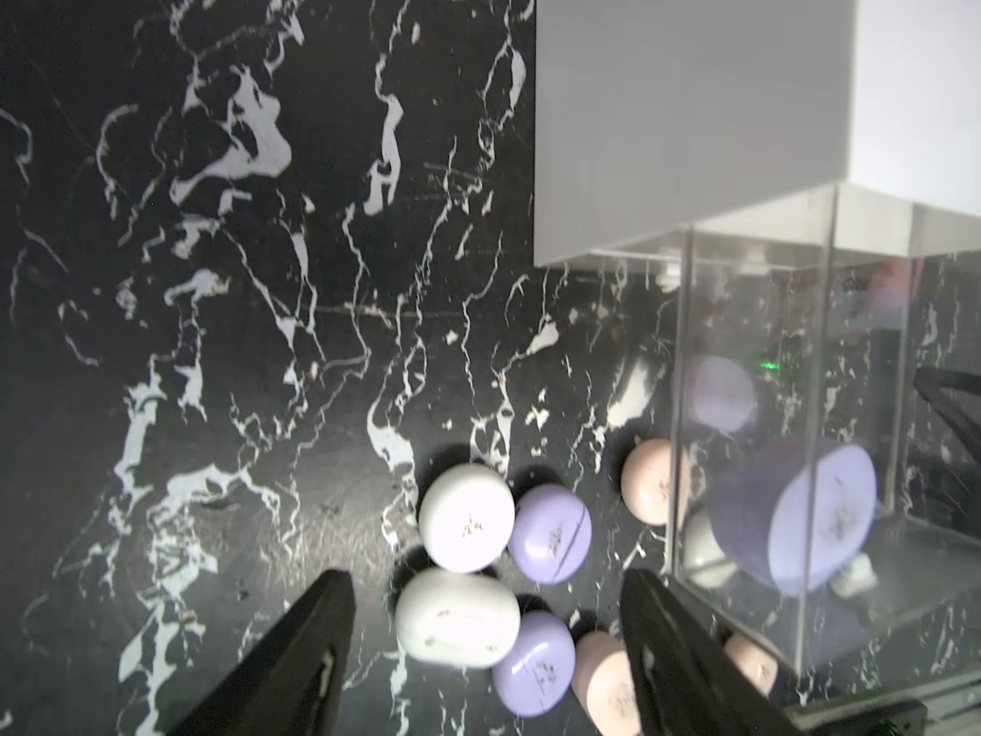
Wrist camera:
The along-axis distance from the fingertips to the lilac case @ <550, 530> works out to 3.8 inches.
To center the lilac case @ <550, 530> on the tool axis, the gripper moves 1.3 inches right and 3.5 inches down.
